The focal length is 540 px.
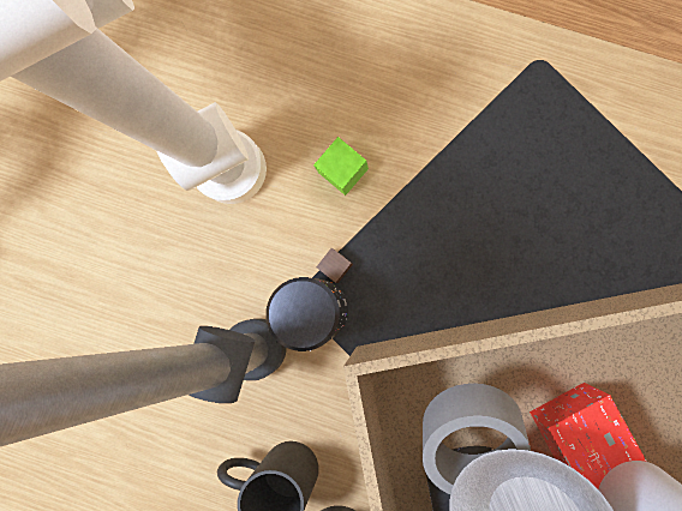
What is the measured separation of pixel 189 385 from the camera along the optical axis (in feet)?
1.383

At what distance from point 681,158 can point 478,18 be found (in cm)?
29.7

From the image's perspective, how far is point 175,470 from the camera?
0.651 meters

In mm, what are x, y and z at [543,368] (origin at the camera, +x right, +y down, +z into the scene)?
(237, 133, 612)

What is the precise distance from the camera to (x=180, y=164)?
539 mm

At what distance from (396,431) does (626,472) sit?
245mm

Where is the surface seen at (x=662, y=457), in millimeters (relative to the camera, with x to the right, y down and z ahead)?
(371, 234, 592)

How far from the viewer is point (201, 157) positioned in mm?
518

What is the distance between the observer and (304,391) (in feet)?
2.107

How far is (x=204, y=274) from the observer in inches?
26.13

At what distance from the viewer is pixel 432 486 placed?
55.6cm

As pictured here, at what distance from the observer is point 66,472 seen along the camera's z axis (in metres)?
0.664

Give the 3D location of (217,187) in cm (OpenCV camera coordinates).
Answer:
(-14.0, -7.7, 63.3)

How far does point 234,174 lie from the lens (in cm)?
61.6
